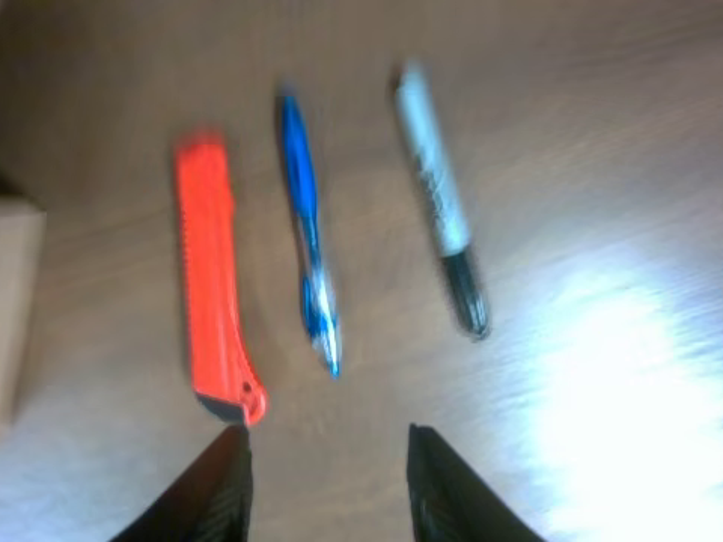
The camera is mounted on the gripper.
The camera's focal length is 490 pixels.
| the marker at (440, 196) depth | 24.2 cm. |
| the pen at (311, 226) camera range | 24.4 cm. |
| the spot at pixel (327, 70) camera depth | 23.6 cm. |
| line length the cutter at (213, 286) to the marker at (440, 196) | 12.2 cm. |
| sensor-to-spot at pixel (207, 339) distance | 24.9 cm. |
